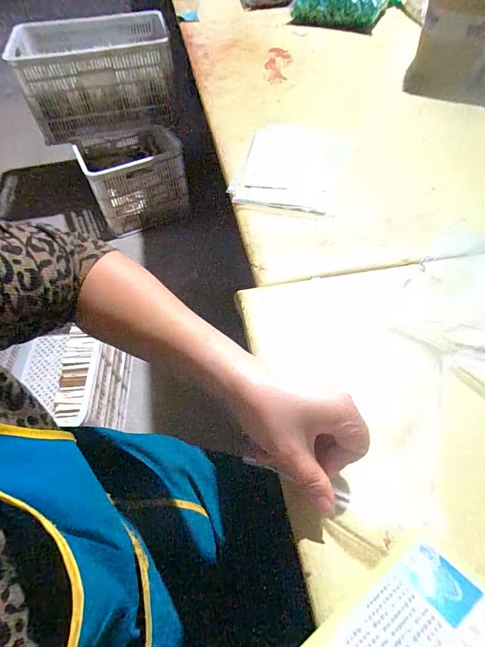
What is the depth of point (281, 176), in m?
0.593
